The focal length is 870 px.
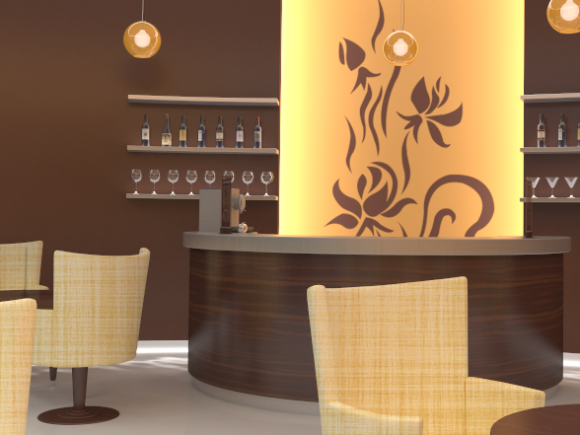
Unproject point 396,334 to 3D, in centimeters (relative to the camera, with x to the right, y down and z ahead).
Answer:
(37, 41, 302)

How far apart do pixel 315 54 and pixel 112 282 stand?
4.31m

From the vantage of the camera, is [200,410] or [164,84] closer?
[200,410]

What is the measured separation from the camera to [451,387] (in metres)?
3.00

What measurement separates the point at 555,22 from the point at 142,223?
405 centimetres

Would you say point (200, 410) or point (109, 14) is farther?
point (109, 14)

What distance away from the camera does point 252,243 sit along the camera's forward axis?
5579mm

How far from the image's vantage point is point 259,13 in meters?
8.02

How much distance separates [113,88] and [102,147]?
54 cm

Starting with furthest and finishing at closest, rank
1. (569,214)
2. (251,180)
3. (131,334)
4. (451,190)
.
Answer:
(451,190), (251,180), (569,214), (131,334)

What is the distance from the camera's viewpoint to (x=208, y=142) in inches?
316

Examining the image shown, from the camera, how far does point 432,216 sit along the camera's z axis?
844 centimetres

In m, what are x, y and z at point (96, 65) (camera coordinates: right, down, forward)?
(-1.73, -1.36, 7.88)

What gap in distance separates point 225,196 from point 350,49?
9.82ft

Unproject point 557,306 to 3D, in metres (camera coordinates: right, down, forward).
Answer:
(1.86, 0.62, 6.01)

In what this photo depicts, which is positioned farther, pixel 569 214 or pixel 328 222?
pixel 328 222

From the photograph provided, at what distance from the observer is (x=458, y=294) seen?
3.03m

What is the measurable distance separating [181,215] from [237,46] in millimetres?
1628

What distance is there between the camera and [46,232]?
778 cm

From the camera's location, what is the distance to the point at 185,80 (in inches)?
315

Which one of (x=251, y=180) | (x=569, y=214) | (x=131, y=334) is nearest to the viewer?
(x=131, y=334)

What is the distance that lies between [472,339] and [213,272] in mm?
1775

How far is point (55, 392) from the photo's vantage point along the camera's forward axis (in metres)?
6.15
